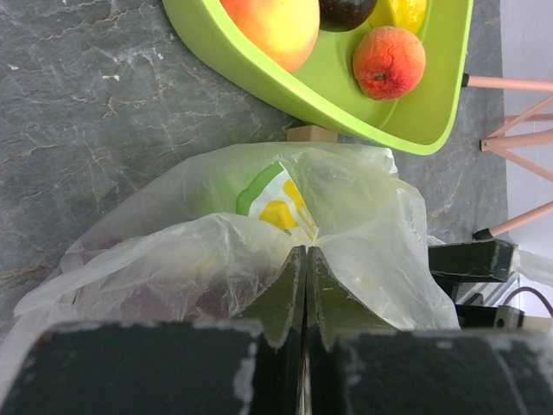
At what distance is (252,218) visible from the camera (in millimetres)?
180

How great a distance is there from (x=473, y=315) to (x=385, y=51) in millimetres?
220

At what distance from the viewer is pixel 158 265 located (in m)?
0.172

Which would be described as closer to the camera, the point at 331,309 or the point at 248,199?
the point at 331,309

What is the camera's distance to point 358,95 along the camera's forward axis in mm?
354

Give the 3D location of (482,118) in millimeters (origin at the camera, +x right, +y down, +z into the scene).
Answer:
(326, -140, 562)

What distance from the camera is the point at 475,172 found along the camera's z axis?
1.818 feet

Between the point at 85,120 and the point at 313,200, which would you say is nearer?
the point at 313,200

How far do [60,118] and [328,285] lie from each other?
0.590ft

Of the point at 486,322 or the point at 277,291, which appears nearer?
the point at 277,291

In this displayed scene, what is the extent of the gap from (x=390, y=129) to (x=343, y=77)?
0.067m

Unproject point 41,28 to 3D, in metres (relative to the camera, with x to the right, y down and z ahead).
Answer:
(-0.119, -0.091, 0.201)

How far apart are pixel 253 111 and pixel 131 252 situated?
0.512ft

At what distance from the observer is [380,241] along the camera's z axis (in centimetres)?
17.2

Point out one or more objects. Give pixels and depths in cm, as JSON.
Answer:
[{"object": "peach", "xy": [389, 62], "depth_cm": 31.1}]

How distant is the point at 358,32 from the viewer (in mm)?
351

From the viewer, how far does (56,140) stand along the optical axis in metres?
0.207

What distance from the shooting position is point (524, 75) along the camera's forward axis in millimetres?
614
